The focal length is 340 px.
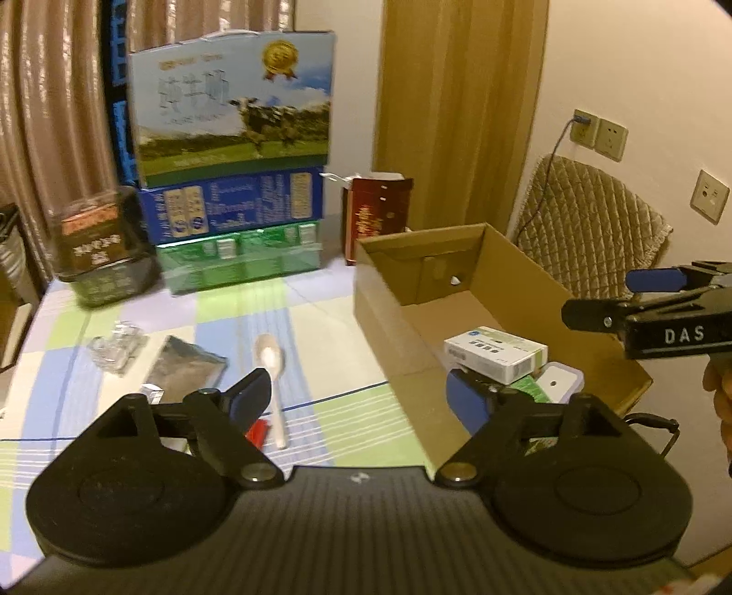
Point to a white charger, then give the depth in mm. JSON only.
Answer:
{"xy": [560, 380], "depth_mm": 349}

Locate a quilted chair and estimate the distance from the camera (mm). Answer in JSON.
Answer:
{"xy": [590, 215], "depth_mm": 665}

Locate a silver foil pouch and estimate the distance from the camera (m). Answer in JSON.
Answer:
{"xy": [185, 370], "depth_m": 0.342}

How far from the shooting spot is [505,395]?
0.320 ft

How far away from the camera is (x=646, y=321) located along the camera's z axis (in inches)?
4.40

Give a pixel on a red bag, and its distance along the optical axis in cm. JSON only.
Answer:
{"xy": [375, 215], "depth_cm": 52.8}

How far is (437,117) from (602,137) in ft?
1.39

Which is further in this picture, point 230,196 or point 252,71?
point 230,196

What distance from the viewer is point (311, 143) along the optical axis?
0.44m

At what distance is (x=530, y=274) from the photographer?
41.0cm

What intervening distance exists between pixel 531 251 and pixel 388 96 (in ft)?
1.81

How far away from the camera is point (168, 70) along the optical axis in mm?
308

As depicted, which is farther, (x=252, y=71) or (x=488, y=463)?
(x=252, y=71)

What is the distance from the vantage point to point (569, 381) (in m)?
0.34

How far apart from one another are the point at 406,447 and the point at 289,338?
0.704 ft

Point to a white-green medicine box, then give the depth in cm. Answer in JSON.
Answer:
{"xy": [497, 354], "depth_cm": 36.2}

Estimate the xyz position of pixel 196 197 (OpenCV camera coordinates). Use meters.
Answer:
(-0.229, -0.132, 0.433)

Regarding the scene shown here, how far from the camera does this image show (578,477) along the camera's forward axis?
4.9cm

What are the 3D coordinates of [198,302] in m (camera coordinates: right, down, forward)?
(-0.252, 0.017, 0.497)

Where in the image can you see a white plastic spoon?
(272, 370)

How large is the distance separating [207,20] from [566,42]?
49.97 inches

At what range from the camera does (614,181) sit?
59.0 centimetres

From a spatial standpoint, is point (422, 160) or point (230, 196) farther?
point (422, 160)
